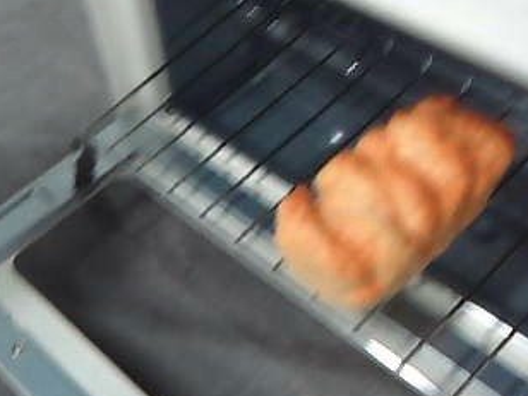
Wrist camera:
- the bread at (390, 204) length estimate: 11 centimeters
- width of the bread at (390, 204): 6 centimeters
- the bread at (390, 204) depth: 30 centimeters
